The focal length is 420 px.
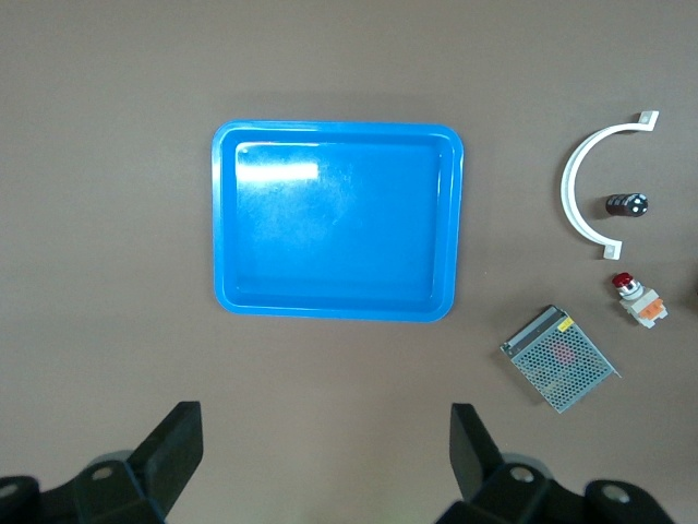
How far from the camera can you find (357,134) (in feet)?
1.830

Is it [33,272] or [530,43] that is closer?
[530,43]

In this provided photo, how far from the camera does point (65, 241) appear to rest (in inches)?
24.27

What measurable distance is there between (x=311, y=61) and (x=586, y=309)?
521 mm

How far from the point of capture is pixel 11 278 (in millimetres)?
628

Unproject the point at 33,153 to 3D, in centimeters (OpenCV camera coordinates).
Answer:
(-45.5, -16.1, 59.7)

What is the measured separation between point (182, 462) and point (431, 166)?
1.693 ft

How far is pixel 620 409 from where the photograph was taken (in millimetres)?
631

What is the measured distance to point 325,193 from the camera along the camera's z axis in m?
0.593

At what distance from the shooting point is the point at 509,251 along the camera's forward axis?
0.599m

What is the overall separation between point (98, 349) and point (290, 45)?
52.8 cm

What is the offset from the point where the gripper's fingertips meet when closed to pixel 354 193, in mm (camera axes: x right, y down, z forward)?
(14, -164, 428)

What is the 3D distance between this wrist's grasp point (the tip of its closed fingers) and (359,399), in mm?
497

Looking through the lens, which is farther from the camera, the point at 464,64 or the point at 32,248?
the point at 32,248

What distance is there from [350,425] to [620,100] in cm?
59.6

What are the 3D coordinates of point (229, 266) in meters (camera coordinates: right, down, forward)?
(-0.175, 0.000, 0.601)

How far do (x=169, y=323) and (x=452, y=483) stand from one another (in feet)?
1.641

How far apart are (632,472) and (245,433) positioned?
23.62 inches

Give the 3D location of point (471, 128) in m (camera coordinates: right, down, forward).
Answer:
(0.162, -0.188, 0.574)

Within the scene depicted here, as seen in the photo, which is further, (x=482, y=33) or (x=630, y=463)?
(x=630, y=463)

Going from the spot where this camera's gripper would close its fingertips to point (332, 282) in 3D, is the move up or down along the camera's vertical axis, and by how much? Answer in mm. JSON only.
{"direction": "up", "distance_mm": 40}

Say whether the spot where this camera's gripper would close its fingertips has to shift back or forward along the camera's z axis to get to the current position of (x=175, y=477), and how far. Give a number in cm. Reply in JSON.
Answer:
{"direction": "back", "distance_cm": 3.5}

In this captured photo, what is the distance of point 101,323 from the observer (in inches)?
24.99

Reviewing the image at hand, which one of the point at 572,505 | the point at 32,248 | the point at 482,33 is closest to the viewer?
the point at 572,505

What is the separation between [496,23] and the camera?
0.552 meters

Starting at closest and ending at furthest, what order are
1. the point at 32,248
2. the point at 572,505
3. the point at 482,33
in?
the point at 572,505 → the point at 482,33 → the point at 32,248

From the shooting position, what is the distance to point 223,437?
2.160 feet
